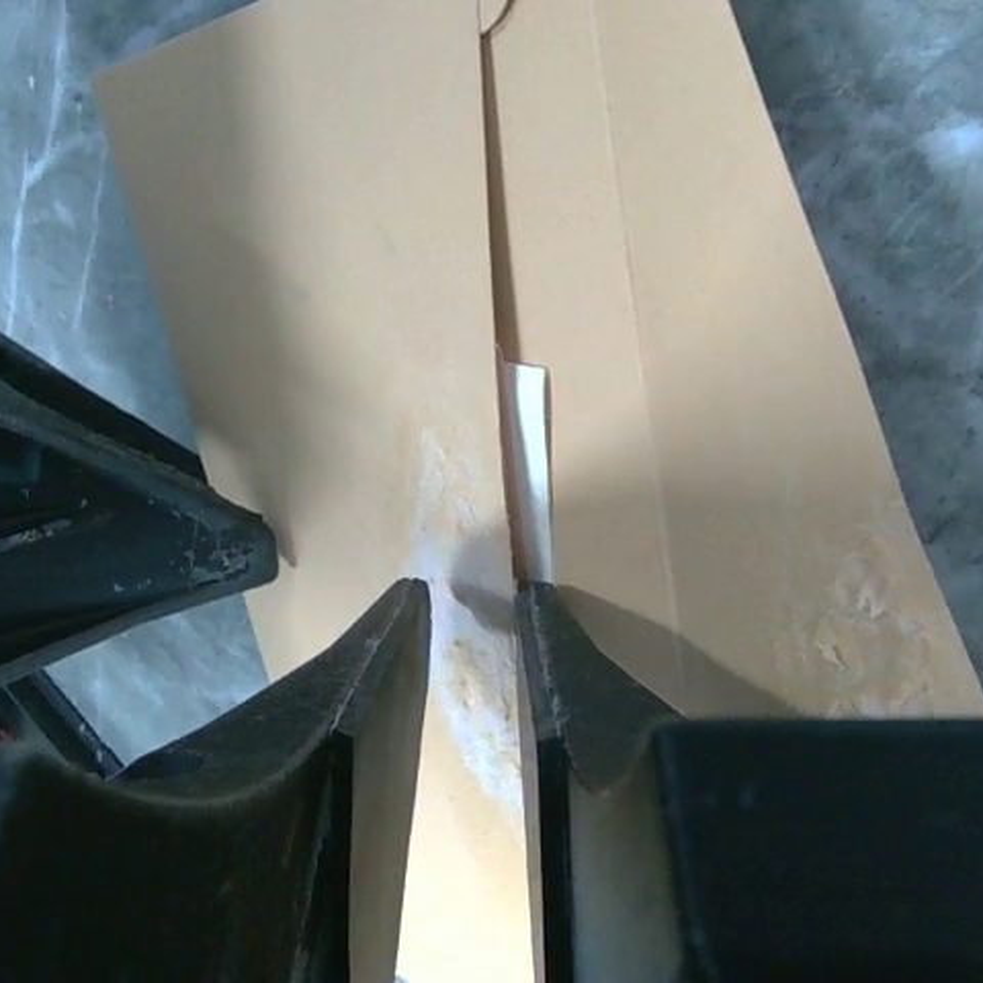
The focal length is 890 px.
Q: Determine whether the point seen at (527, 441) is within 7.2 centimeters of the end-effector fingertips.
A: yes
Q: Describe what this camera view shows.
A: Two black gripper fingers reach in from the bottom of the view over a tan cardboard piece, which has a long slit with a white strip showing through it and some scuffed, torn patches. Another black pointed part comes in from the left. The cardboard lies on a mottled grey-blue surface with lighter streaks.
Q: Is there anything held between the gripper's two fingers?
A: No, nothing appears to be held between them.
